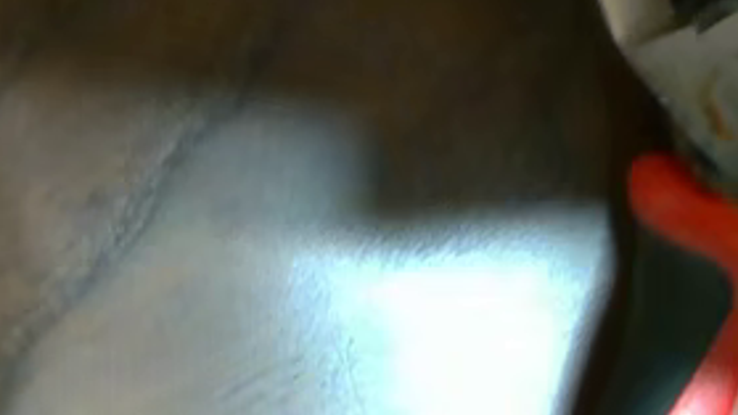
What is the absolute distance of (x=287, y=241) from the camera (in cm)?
8.7

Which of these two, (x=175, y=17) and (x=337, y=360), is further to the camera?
(x=337, y=360)

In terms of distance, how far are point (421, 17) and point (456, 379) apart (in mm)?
42

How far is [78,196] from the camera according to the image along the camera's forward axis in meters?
0.084

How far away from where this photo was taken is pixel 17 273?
89 mm

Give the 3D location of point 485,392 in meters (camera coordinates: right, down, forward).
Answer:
(0.013, 0.021, 0.098)

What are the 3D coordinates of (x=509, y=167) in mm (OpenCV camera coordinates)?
(14, -4, 83)

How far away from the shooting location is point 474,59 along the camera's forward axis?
3.05 inches

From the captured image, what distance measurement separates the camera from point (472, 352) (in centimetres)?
9.5

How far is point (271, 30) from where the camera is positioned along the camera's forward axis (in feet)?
0.248

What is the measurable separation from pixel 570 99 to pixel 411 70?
0.015m

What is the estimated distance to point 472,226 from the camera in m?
0.086

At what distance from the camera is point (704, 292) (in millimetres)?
80

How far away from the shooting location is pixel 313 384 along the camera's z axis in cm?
9.7

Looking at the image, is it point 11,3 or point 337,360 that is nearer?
point 11,3

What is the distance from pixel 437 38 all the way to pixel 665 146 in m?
0.025

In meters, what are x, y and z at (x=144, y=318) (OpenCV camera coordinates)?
(-0.024, 0.012, 0.092)

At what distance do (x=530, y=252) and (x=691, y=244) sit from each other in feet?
0.056

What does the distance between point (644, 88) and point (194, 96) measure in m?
0.042

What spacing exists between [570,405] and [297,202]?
0.040 meters
